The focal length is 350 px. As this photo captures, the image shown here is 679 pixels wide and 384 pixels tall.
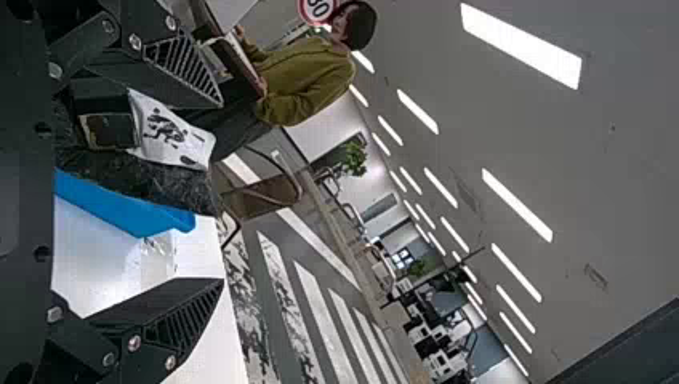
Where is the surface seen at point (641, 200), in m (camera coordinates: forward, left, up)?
(2.466, -2.121, -0.075)

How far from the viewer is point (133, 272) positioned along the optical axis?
461 mm

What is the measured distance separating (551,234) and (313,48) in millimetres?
3662

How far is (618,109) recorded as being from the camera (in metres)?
2.200

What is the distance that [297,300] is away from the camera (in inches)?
128.80

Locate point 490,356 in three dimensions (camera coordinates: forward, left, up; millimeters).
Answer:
(7432, -3139, -3572)

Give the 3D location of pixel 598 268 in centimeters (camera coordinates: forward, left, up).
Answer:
(356.0, -261.5, -80.4)

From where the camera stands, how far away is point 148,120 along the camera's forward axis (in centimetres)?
20.8

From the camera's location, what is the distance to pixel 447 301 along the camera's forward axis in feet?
23.323

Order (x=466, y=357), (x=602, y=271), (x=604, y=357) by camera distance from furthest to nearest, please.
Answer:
(x=466, y=357)
(x=602, y=271)
(x=604, y=357)

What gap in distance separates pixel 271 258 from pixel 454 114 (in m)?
3.008

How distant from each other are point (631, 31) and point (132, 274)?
2478 mm

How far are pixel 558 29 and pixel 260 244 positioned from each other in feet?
9.528

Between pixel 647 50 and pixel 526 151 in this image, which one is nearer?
pixel 647 50

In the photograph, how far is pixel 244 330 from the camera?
6.999ft

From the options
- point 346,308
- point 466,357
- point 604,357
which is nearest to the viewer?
point 604,357

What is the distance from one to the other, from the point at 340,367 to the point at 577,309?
137.86 inches

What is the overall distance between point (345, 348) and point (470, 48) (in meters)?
3.339

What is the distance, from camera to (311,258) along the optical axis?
479.3 cm

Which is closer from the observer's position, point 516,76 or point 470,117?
point 516,76

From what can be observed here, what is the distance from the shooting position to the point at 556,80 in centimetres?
257.2

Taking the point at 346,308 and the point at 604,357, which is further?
the point at 346,308

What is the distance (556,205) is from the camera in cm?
359.3
